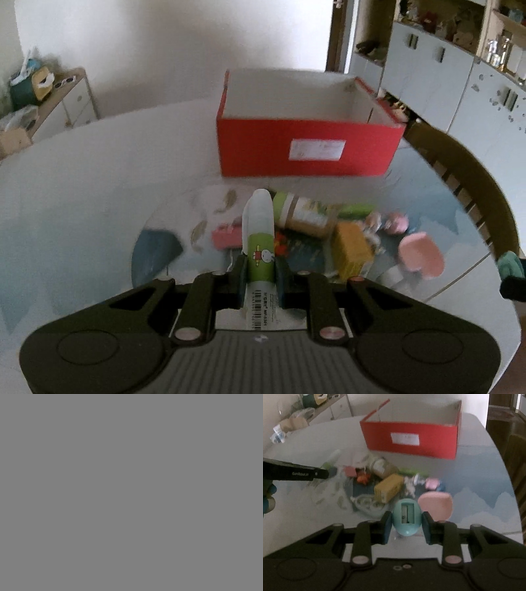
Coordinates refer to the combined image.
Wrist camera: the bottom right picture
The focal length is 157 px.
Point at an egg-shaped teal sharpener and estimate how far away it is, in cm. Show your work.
Position in the image: (407, 519)
Edges: (407, 498), (407, 536)
Size in pixels = 536 - 498 = 38 px
Actual size ≈ 3.6 cm
Distance from the camera = focal length * actual size / size in pixels = 157 * 3.6 / 38 = 14.9 cm
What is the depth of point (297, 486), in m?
0.409
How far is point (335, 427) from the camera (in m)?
0.676
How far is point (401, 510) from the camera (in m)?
0.141
